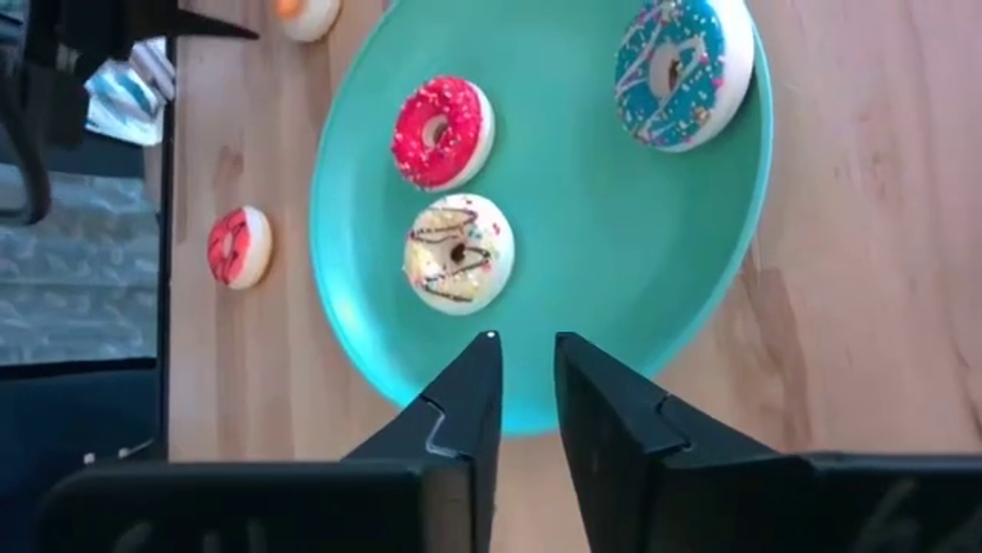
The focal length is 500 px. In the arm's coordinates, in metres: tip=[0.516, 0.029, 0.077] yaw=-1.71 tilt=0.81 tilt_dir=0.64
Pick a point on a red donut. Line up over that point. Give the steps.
Red donut: at (445, 125)
Going straight down, the gripper lands at: (653, 365)
Offset right in the picture ≈ -0.072 m
Offset up in the picture ≈ 0.099 m
Picture right, in the arm's axes = (cos(yaw), sin(yaw)) = (cos(-1.71), sin(-1.71)) = (-0.139, -0.990)
Picture up, in the arm's axes = (-sin(yaw), cos(yaw)) = (0.990, -0.139)
Move = offset right · picture right + offset up · picture up = -0.072 · (-0.139, -0.990) + 0.099 · (0.990, -0.139) = (0.108, 0.058) m
New position = tip + move = (0.516, 0.029) + (0.108, 0.058) = (0.624, 0.087) m
Length of the move = √(0.108² + 0.058²) = 0.123 m
Lined up before the move (within 0.02 m)? 0.123 ≥ 0.02, so no
